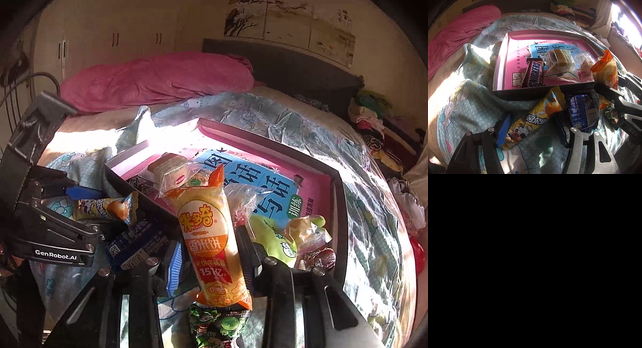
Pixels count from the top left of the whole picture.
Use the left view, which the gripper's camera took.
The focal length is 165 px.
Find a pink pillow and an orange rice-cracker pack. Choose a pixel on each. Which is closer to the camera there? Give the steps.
Pink pillow: at (160, 78), depth ≈ 53.1 cm
Orange rice-cracker pack: at (211, 235), depth ≈ 9.3 cm
Depths: 9.3 < 53.1
Answer: orange rice-cracker pack
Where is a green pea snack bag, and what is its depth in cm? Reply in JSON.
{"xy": [216, 326], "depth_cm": 8.8}
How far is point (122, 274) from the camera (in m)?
0.068
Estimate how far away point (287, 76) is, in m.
1.427
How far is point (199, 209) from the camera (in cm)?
9.5
